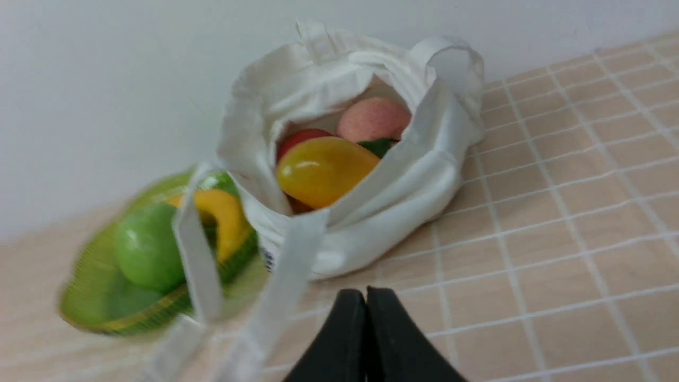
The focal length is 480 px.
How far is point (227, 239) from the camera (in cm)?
45.2
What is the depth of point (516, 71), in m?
0.58
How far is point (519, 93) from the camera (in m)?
0.55
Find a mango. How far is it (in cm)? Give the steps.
Pixel: (323, 170)
Endpoints: (291, 197), (350, 142)
Apparent size = √((350 − 291)² + (197 − 142)²) = 81 px
Real size ≈ 6.7 cm
Distance from the camera = focal length × real size / apparent size = 480 × 6.7 / 81 = 39.7 cm
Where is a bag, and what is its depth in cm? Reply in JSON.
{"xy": [408, 185], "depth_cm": 35.8}
